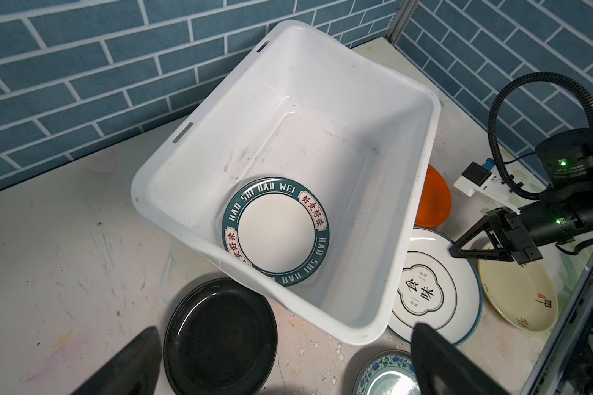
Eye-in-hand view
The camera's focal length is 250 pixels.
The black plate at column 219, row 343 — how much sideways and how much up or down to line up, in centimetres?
left: 8.6 centimetres / down: 24.7 centimetres
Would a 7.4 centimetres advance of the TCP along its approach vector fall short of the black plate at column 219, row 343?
yes
